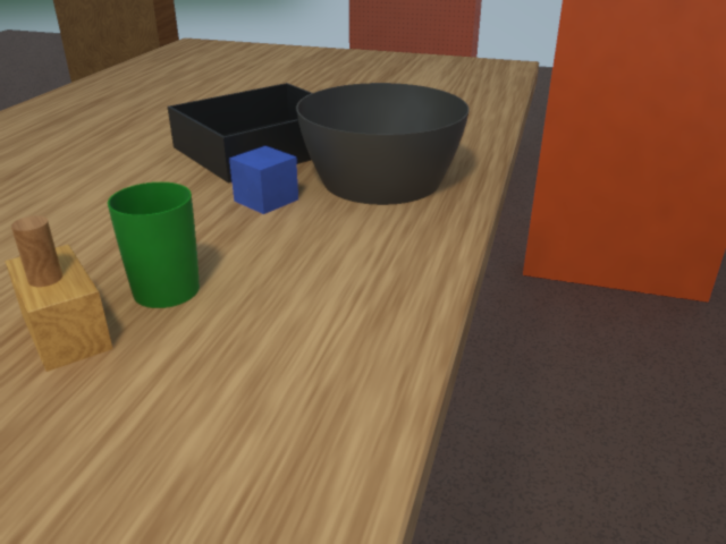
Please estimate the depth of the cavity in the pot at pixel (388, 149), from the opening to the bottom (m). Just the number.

0.062

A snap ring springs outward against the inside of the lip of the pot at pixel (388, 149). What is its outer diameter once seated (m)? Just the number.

0.136

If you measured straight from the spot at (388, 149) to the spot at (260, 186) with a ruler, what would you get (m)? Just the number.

0.100

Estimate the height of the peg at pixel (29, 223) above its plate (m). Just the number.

0.033

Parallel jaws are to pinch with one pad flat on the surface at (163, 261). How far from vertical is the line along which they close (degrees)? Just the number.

87

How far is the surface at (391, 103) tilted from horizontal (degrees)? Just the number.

77

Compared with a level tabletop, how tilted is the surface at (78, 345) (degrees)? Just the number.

90

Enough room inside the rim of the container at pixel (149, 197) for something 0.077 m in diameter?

No.

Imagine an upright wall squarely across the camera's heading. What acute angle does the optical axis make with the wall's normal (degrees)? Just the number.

31

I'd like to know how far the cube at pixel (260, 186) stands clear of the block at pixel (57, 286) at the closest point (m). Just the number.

0.152

